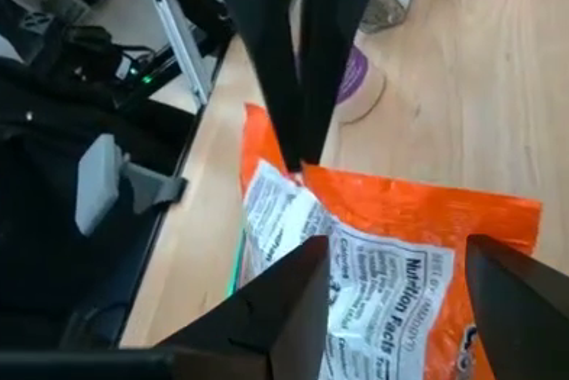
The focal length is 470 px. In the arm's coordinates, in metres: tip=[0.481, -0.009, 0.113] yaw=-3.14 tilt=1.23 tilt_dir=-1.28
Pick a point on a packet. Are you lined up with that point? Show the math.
Packet: pixel (391, 270)
Where the gripper would land if it went straight down: (418, 269)
Offset right in the image ≈ -0.008 m
Offset up in the image ≈ 0.003 m
Image right, in the arm's axes = (cos(yaw), sin(yaw)) = (cos(-3.14), sin(-3.14)) = (-1.000, -0.002)
Image up, in the arm's axes = (-sin(yaw), cos(yaw)) = (0.002, -1.000)
Move = offset right × image right + offset up × image up = -0.008 × (-1.000, -0.002) + 0.003 × (0.002, -1.000) = (0.008, -0.003) m
New position = tip + move = (0.481, -0.009) + (0.008, -0.003) = (0.489, -0.012) m
Length of the move = √(0.008² + (-0.003)²) = 0.009 m
Lined up (within 0.02 m)? 0.009 < 0.02, so yes
